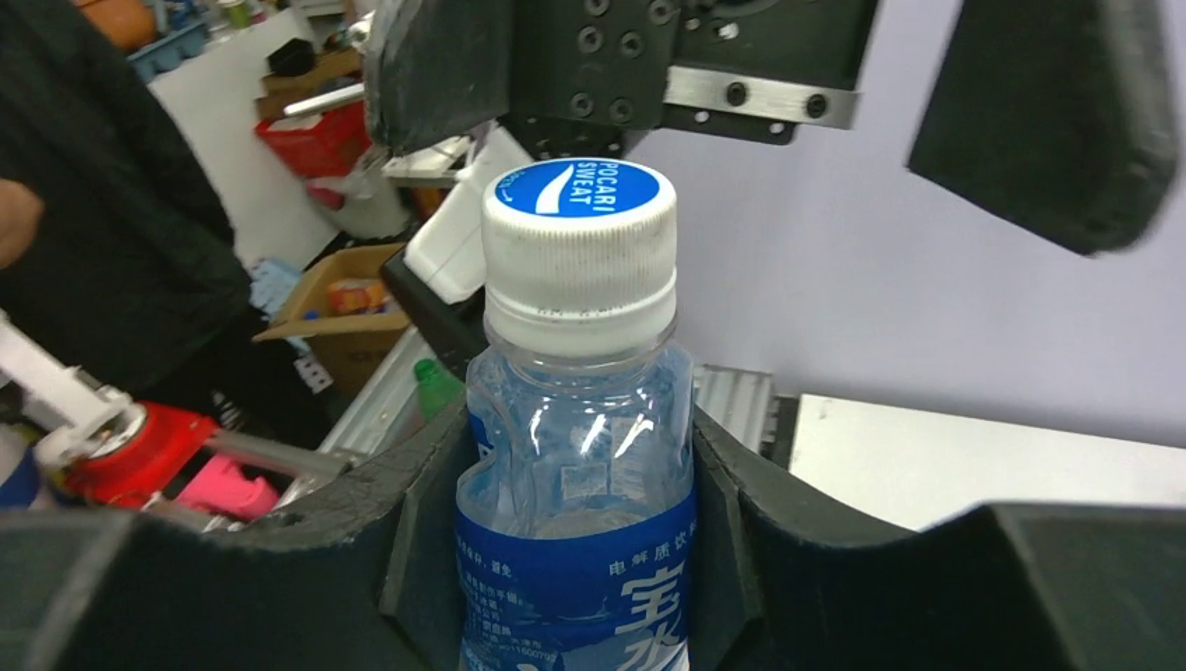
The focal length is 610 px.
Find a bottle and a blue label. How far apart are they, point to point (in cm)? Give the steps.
Bottle: at (578, 488), depth ≈ 9.3 cm
Blue label: at (582, 188), depth ≈ 8.9 cm
Gap in the image plane ≈ 4.5 cm
Depth gap = 9.3 - 8.9 = 0.4 cm
Total distance = sqrt(gap in the image plane^2 + depth gap^2) = sqrt(4.5^2 + 0.4^2) = 4.5 cm
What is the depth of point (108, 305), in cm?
94.5
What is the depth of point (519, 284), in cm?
8.5
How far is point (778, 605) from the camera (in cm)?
6.4
